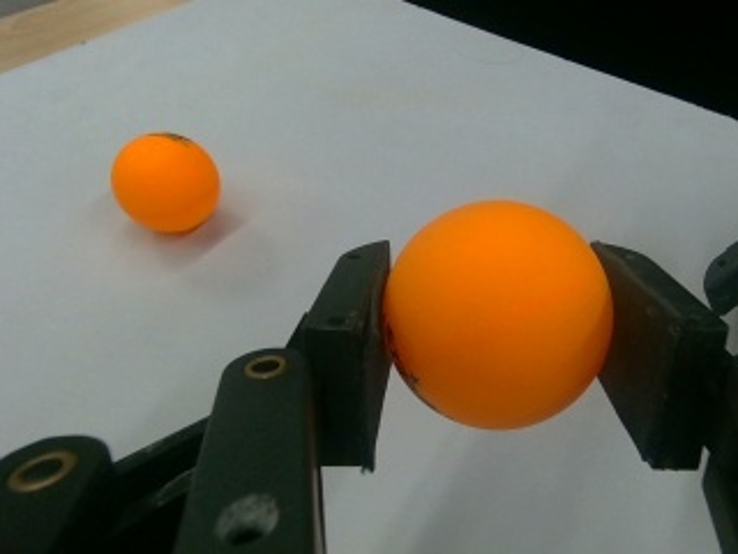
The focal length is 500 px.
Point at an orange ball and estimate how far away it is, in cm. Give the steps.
Location: (164, 169)
Endpoints: (166, 135), (166, 231)
Size in the image = 231 - 135 = 96 px
Actual size ≈ 3.8 cm
Depth = focal length × actual size / size in the image = 500 × 3.8 / 96 = 19.8 cm
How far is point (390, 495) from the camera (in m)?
0.16
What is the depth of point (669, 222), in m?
0.26
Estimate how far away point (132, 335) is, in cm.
18.3
